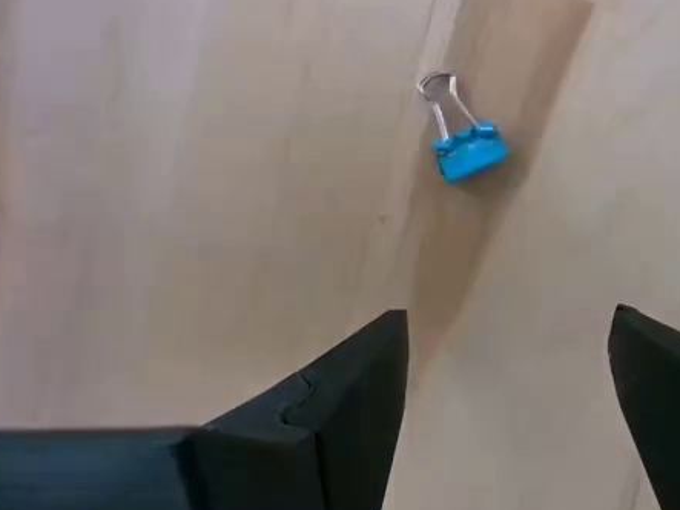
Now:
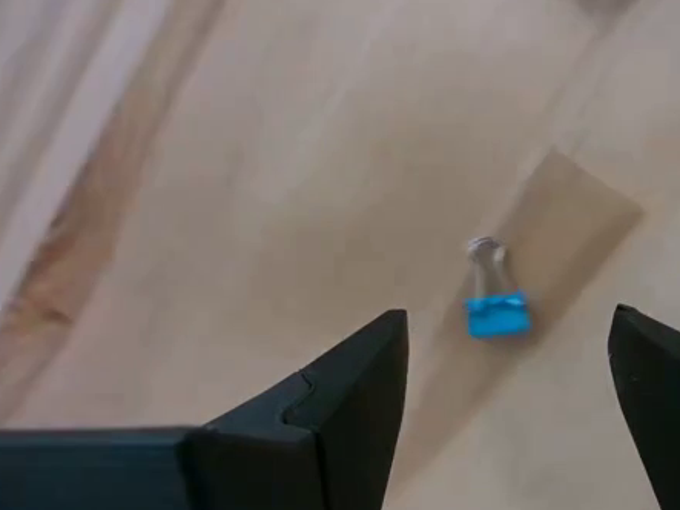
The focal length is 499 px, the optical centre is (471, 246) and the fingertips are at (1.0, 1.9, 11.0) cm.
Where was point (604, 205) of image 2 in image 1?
[549, 5]
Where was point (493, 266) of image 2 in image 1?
[451, 98]
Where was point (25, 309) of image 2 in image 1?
out of view
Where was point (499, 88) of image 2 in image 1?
out of view
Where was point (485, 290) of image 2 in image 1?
[450, 128]
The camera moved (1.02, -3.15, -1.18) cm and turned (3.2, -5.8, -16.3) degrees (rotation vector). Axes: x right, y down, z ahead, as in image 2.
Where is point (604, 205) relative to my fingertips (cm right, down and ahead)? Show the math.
Same point in image 1: (549, 5)
Lens distortion: small
Without the rotation = (549, 5) rotated by (-3.2, 5.8, 16.3) degrees = (660, 71)
Disparity in y = 71 - 205 = -134 px
Pixels from centre = 71 - 246 = -175 px
Depth = (focal length × move down - pixels from centre × move ahead) / disparity = (499 × (-3.15) - (-175) × (-1.18)) / (-134) = (-1571.85 - 206.5) / (-134) = -1778.35 / (-134) = 13.3 cm
Right of the camera = (x - centre x) × depth / focal length = (604 - 471) × 13.3 / 499 = 3.5 cm
Down from the camera = (y - centre y) × depth / focal length = (205 - 246) × 13.3 / 499 = -1.1 cm
Offset = (right, down, depth) - fingertips = (3.5, -1.1, 13.3) - (1.0, 1.9, 11.0) = (2.5, -3.0, 2.3) cm
Would the fingertips close on that exact spot? no
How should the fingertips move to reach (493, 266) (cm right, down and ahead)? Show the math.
Same point in image 1: (451, 98)
Lens distortion: small
Without the rotation = (451, 98) rotated by (-3.2, 5.8, 16.3) degrees = (539, 134)
Disparity in y = 134 - 266 = -132 px
Pixels from centre = 134 - 246 = -112 px
Depth = (focal length × move down - pixels from centre × move ahead) / disparity = (499 × (-3.15) - (-112) × (-1.18)) / (-132) = (-1571.85 - 132.16) / (-132) = -1704.01 / (-132) = 12.9 cm
Right of the camera = (x - centre x) × depth / focal length = (493 - 471) × 12.9 / 499 = 0.6 cm
Down from the camera = (y - centre y) × depth / focal length = (266 - 246) × 12.9 / 499 = 0.5 cm
Offset = (right, down, depth) - fingertips = (0.6, 0.5, 12.9) - (1.0, 1.9, 11.0) = (-0.4, -1.4, 1.9) cm
Would the fingertips close on that exact spot? no
